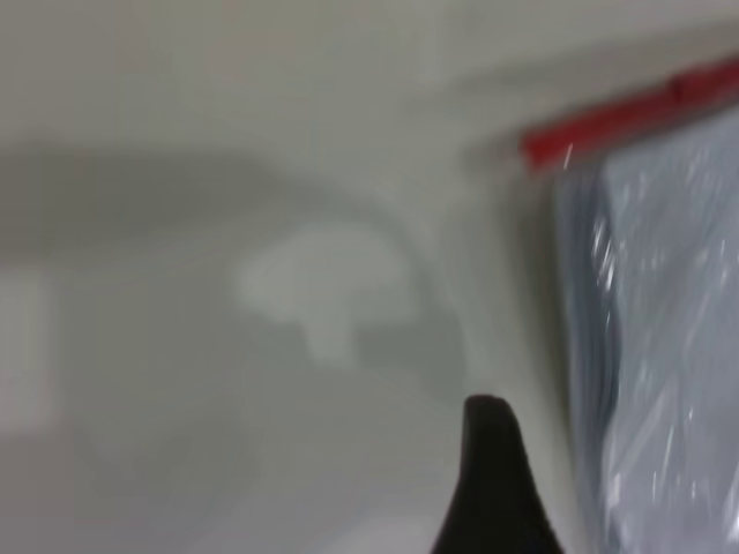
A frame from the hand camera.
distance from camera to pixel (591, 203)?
21.7 cm
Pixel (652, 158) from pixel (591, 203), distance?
2.5 cm
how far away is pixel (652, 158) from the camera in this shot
22.1 cm
